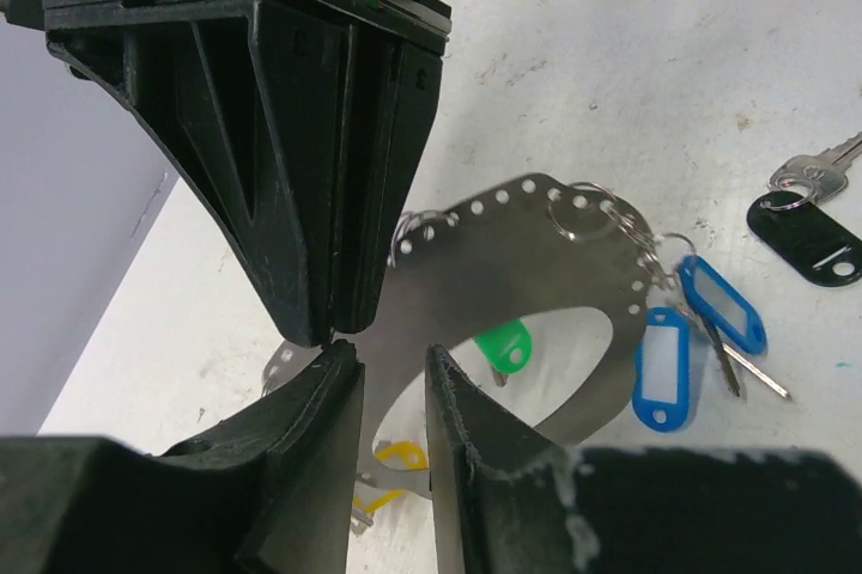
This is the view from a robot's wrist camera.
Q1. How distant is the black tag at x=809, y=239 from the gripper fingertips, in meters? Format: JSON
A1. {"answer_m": 0.175}

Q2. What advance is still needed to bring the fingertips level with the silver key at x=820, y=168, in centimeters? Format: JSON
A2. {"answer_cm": 9.4}

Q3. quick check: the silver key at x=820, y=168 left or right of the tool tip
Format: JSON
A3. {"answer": "right"}

